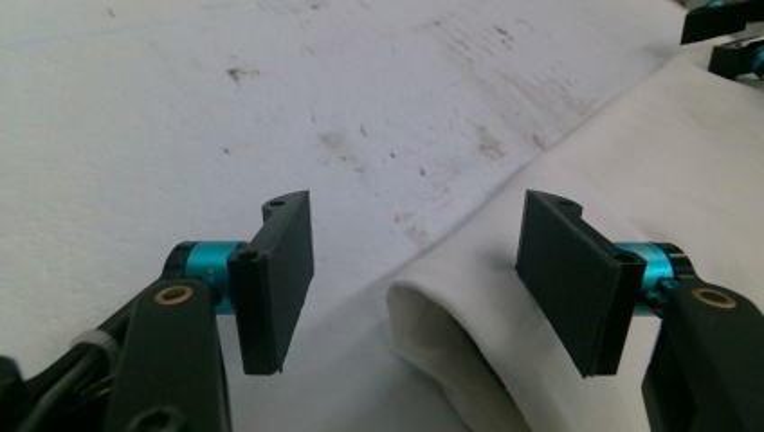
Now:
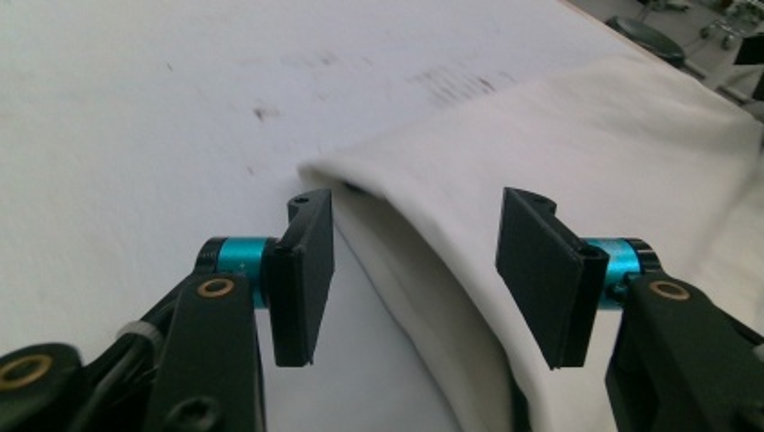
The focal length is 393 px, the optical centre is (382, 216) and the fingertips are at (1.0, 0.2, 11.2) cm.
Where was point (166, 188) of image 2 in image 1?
[112, 177]
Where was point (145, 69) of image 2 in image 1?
[77, 15]
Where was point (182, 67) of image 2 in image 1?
[129, 13]
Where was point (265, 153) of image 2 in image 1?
[244, 127]
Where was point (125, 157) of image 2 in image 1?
[52, 137]
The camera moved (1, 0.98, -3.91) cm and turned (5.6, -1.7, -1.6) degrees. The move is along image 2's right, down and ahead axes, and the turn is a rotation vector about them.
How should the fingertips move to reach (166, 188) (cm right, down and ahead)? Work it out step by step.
Same point in image 1: (112, 177)
Lens distortion: small
Without the rotation = (112, 177) rotated by (-5.6, 1.7, 1.6) degrees = (131, 209)
Shift in x = 131 - 166 = -35 px
Pixels from centre = 131 - 382 = -251 px
Depth = (focal length * move right - pixels from centre * move ahead) / shift = (393 * 1 - (-251) * (-3.91)) / (-35) = (393 - 981.41) / (-35) = -588.41 / (-35) = 16.8 cm
Right of the camera = (x - centre x) * depth / focal length = (166 - 382) * 16.8 / 393 = -9.2 cm
Down from the camera = (y - centre y) * depth / focal length = (188 - 216) * 16.8 / 393 = -1.2 cm
Offset = (right, down, depth) - fingertips = (-9.2, -1.2, 16.8) - (1.0, 0.2, 11.2) = (-10.2, -1.4, 5.6) cm
Would the fingertips close on that exact spot? no
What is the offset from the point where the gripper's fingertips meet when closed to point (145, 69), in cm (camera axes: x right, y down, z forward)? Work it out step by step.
Same point in image 1: (77, 15)
Lens distortion: small
Without the rotation = (77, 15) rotated by (-5.6, 1.7, 1.6) degrees = (113, 57)
Shift in x = 113 - 145 = -32 px
Pixels from centre = 113 - 382 = -269 px
Depth = (focal length * move right - pixels from centre * move ahead) / shift = (393 * 1 - (-269) * (-3.91)) / (-32) = (393 - 1051.79) / (-32) = -658.79 / (-32) = 20.6 cm
Right of the camera ~ -12.6 cm
Down from the camera ~ -7.8 cm
Offset = (right, down, depth) - fingertips = (-12.6, -7.8, 20.6) - (1.0, 0.2, 11.2) = (-13.6, -8.0, 9.4) cm
Would the fingertips close on that exact spot? no
